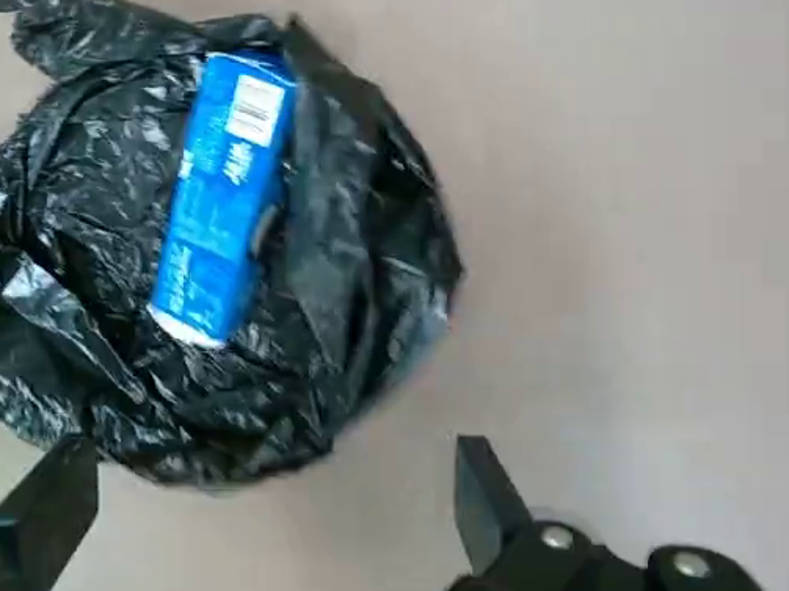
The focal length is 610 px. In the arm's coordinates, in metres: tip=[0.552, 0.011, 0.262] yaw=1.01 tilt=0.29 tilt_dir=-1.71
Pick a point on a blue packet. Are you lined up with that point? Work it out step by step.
Blue packet: at (226, 192)
Spot straight below the gripper: (403, 243)
Offset right in the image ≈ -0.103 m
Offset up in the image ≈ 0.031 m
Image right, in the arm's axes = (cos(yaw), sin(yaw)) = (cos(1.01), sin(1.01)) = (0.532, 0.847)
Image up, in the arm's axes = (-sin(yaw), cos(yaw)) = (-0.847, 0.532)
Move = offset right * image right + offset up * image up = -0.103 * (0.532, 0.847) + 0.031 * (-0.847, 0.532) = (-0.081, -0.071) m
Goal = tip + move = (0.552, 0.011) + (-0.081, -0.071) = (0.471, -0.060) m
Length of the move = sqrt((-0.081)^2 + (-0.071)^2) = 0.108 m
Lined up (within 0.02 m)? 0.108 >= 0.02, so no
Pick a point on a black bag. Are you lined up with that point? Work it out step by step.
Black bag: at (69, 203)
Spot straight below the gripper: (403, 243)
Offset right in the image ≈ -0.259 m
Offset up in the image ≈ 0.008 m
Image right, in the arm's axes = (cos(yaw), sin(yaw)) = (cos(1.01), sin(1.01)) = (0.532, 0.847)
Image up, in the arm's axes = (-sin(yaw), cos(yaw)) = (-0.847, 0.532)
Move = offset right * image right + offset up * image up = -0.259 * (0.532, 0.847) + 0.008 * (-0.847, 0.532) = (-0.145, -0.215) m
Goal = tip + move = (0.552, 0.011) + (-0.145, -0.215) = (0.407, -0.204) m
Length of the move = sqrt((-0.145)^2 + (-0.215)^2) = 0.259 m
Lined up (within 0.02 m)? 0.259 >= 0.02, so no
